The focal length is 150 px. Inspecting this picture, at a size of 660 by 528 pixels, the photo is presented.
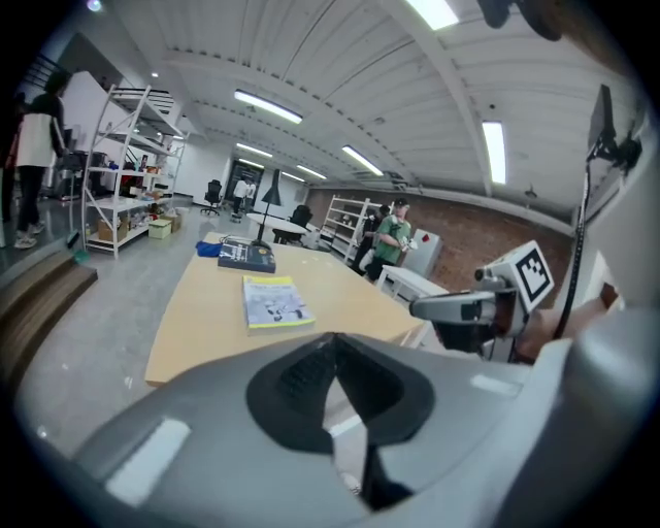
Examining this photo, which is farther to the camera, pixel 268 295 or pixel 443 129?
pixel 443 129

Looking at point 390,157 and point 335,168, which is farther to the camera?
point 335,168

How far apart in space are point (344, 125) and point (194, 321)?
3217 millimetres

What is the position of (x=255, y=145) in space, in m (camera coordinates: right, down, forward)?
(-2.651, -3.827, 4.382)

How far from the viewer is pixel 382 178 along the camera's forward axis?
4.00 m

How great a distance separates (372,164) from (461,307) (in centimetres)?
368.7

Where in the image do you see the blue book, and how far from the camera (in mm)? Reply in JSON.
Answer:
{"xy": [245, 258], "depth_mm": 627}

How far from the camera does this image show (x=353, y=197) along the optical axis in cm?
579.1

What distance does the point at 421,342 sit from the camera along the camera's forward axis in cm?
174.4

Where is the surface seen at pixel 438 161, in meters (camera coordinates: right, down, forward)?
(2.069, -1.845, 2.382)

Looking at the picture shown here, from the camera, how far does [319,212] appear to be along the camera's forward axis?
20.054 ft

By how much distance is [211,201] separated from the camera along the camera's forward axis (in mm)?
4462

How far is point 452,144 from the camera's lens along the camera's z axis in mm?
1758

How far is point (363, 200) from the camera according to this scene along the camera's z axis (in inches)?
209.69

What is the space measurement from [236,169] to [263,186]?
1.43 meters

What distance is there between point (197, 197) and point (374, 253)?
695.1 centimetres

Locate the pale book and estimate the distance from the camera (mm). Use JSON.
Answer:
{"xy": [273, 302], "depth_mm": 441}

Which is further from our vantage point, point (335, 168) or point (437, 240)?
point (335, 168)

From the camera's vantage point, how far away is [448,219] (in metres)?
3.02
